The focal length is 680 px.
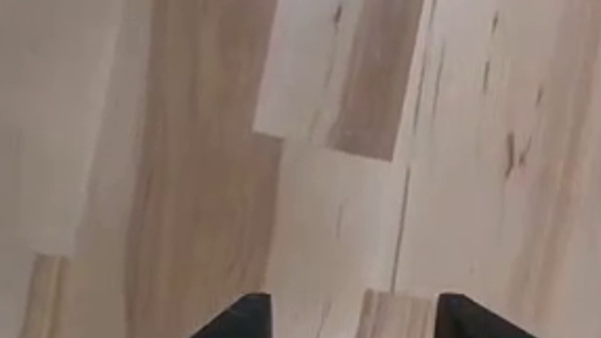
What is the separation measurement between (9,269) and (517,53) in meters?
0.170

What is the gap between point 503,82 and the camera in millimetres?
216

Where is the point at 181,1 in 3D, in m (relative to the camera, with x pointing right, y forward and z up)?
(-0.036, 0.208, 0.050)

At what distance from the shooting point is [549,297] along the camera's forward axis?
21.5cm

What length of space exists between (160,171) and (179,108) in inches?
0.78

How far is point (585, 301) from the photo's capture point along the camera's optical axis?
0.710 ft

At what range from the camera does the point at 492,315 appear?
0.312ft

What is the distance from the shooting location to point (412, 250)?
8.34 inches

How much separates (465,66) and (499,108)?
17mm

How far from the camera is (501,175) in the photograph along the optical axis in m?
0.215

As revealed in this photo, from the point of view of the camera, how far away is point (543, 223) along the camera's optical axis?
0.708 ft

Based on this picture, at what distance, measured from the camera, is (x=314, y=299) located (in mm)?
209

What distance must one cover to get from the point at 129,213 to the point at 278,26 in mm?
72

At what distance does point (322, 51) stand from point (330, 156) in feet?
0.106

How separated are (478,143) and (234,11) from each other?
86 millimetres

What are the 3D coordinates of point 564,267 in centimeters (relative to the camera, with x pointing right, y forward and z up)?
(8.4, 21.6, -3.2)

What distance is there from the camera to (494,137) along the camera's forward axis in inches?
8.48

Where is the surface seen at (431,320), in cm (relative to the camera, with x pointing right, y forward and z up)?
(4.1, 21.2, -4.8)
